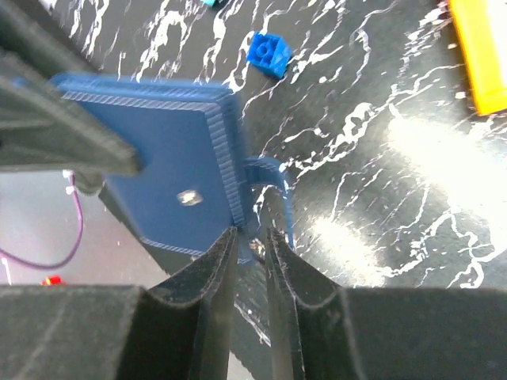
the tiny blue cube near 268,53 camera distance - 33.2 centimetres
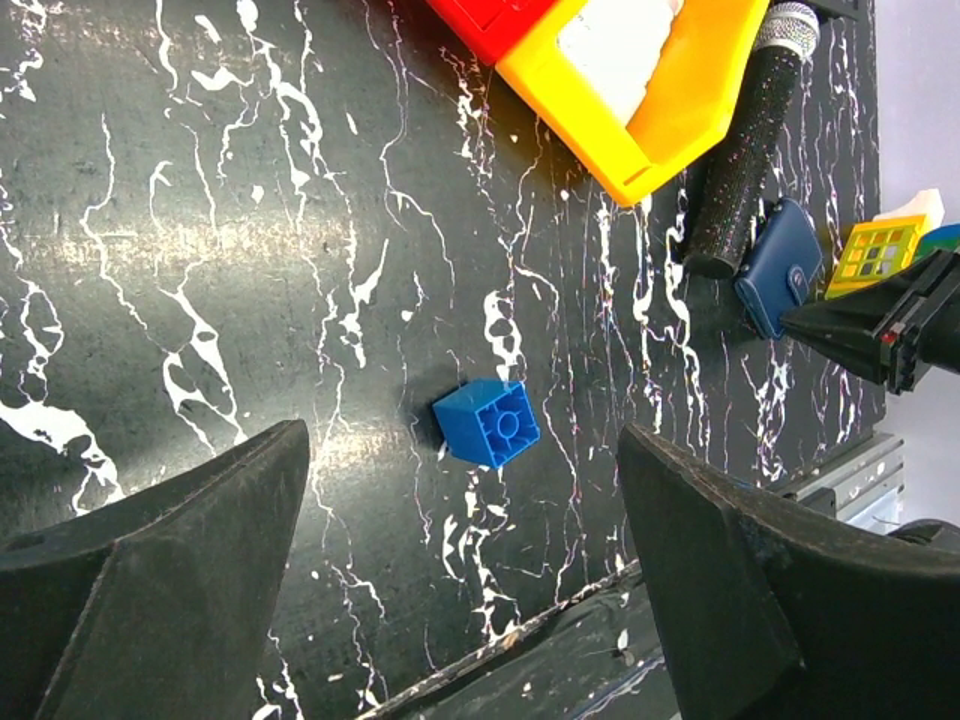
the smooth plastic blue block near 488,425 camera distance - 28.9 centimetres
